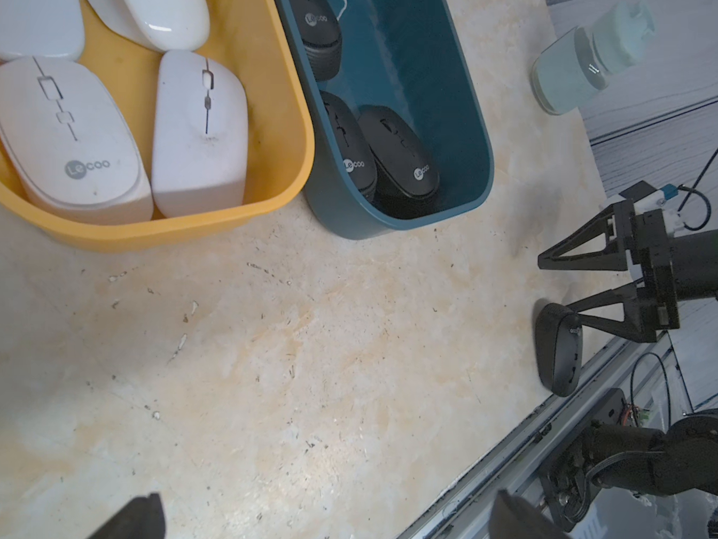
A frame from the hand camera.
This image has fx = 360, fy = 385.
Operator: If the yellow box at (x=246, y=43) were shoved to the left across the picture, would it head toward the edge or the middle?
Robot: the edge
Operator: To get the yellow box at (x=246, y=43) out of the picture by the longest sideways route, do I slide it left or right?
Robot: right
